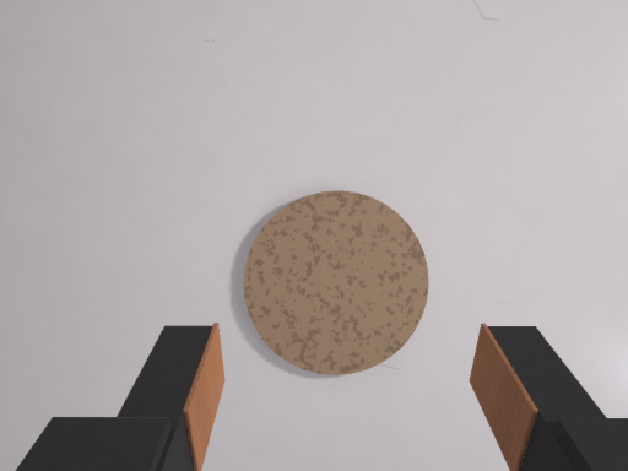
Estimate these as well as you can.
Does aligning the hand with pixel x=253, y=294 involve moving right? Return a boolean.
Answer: false
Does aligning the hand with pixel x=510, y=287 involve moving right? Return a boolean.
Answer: true
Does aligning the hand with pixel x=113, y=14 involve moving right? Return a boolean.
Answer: false
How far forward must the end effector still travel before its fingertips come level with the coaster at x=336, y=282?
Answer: about 10.4 cm
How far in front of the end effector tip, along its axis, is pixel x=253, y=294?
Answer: about 10.0 cm
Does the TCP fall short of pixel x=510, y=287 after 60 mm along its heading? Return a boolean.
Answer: true
